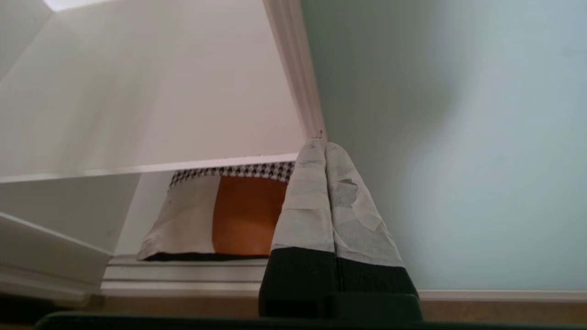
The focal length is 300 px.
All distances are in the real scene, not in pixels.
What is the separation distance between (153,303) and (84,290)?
187 mm

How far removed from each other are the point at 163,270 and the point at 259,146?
679 mm

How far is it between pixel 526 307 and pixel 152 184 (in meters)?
1.107

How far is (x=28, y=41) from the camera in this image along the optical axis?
63.2cm

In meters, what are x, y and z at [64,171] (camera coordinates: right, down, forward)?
(-0.318, 0.007, 0.404)

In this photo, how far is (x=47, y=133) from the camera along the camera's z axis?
463mm

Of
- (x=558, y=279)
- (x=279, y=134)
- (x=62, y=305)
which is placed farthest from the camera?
(x=62, y=305)

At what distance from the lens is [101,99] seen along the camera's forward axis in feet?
1.559

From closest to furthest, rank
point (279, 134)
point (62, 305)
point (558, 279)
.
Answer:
point (279, 134) < point (558, 279) < point (62, 305)

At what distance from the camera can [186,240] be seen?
2.431 feet

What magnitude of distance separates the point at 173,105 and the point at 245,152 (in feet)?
0.518

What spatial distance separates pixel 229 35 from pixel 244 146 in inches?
9.52

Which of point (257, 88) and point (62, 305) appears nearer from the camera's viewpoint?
point (257, 88)

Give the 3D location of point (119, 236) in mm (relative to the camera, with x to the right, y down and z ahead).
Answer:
(-544, 218, 912)

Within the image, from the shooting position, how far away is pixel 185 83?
1.462 feet

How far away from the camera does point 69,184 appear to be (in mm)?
749

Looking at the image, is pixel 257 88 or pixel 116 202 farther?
pixel 116 202

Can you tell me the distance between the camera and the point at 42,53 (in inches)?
23.71

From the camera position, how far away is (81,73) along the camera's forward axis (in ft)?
1.743

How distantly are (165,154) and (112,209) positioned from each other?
2.191 ft

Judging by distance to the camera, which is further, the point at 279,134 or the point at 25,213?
the point at 25,213

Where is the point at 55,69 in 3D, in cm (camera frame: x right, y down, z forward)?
(-45.9, -18.6, 56.0)

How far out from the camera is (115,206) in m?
0.903
